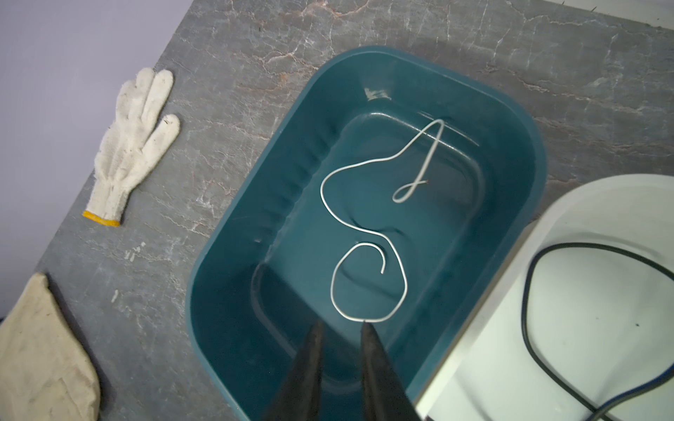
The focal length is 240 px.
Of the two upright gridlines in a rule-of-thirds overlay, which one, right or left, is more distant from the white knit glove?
right
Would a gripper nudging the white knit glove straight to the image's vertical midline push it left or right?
right
